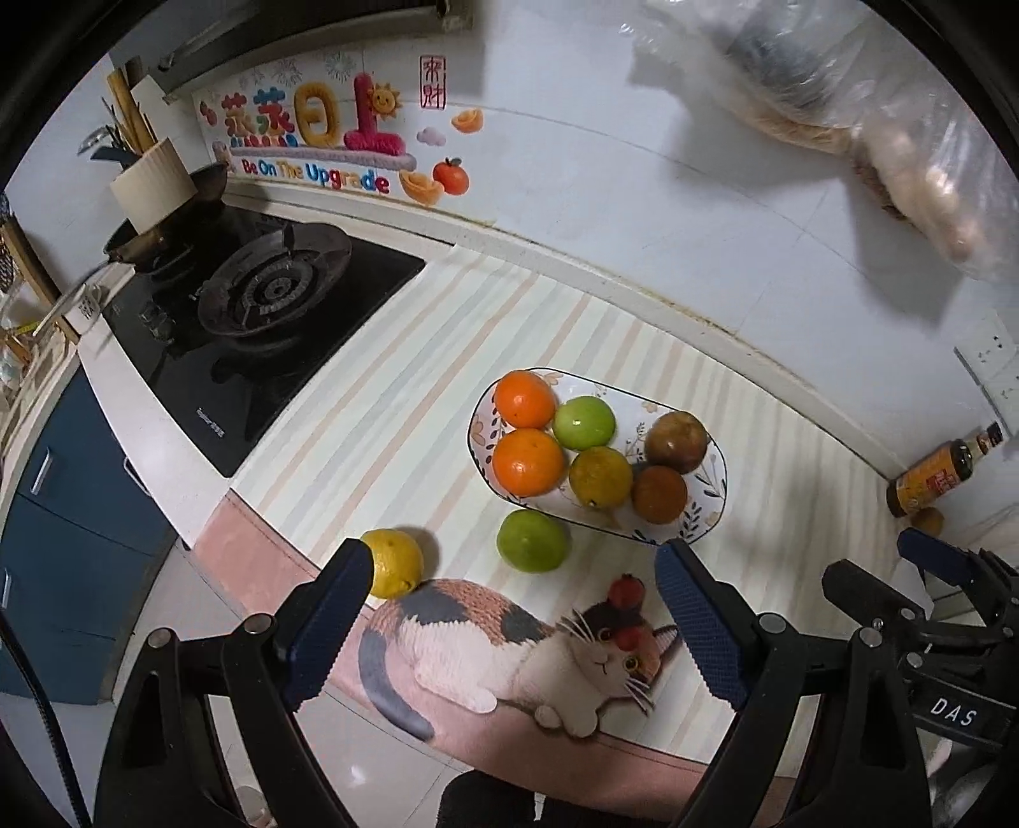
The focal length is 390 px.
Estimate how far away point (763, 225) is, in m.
0.315
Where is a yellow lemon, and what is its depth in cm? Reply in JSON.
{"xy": [395, 562], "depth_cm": 28.5}
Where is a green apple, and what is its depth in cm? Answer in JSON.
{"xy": [584, 422], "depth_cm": 36.0}
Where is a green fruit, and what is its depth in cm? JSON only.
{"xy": [532, 540], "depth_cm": 31.2}
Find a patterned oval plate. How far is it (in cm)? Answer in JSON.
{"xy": [711, 504], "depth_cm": 36.6}
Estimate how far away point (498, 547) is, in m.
0.323
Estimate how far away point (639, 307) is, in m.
0.489
